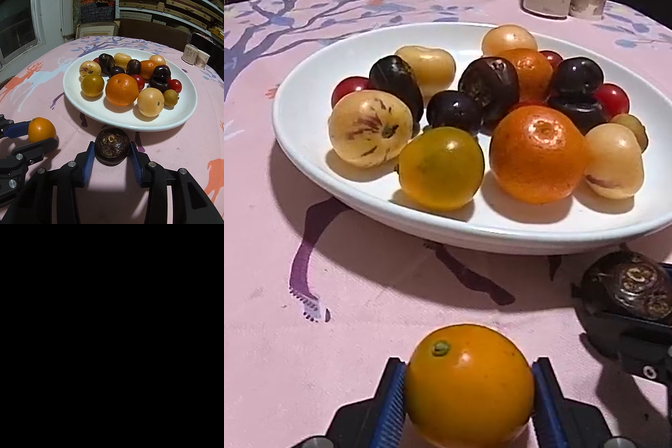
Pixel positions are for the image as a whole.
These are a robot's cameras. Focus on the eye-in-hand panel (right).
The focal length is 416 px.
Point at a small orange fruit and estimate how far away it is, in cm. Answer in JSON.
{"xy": [470, 388], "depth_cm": 10.1}
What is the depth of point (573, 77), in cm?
22.8
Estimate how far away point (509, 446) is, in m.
0.132
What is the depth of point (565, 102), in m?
0.238
